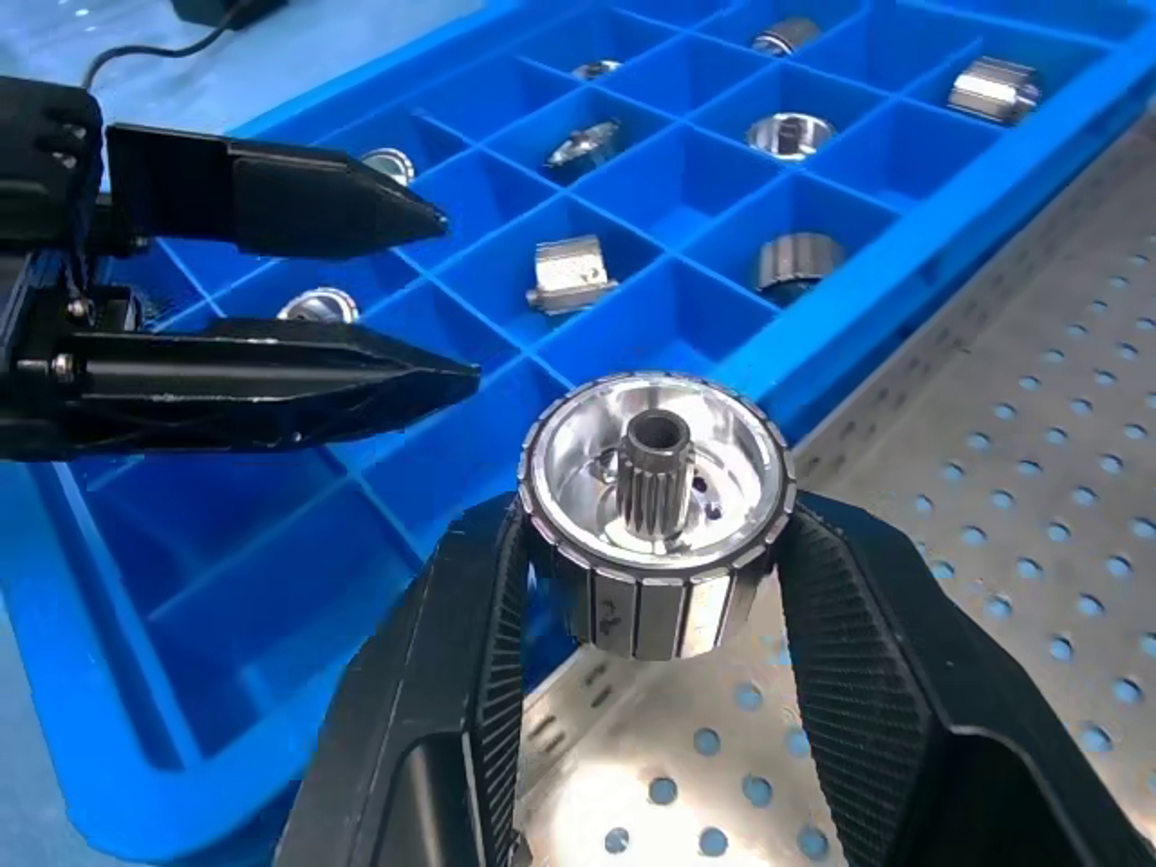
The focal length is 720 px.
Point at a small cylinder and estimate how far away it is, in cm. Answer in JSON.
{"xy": [656, 450], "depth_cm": 8.6}
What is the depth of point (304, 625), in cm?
19.3
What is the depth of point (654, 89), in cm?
31.8
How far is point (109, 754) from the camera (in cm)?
12.5
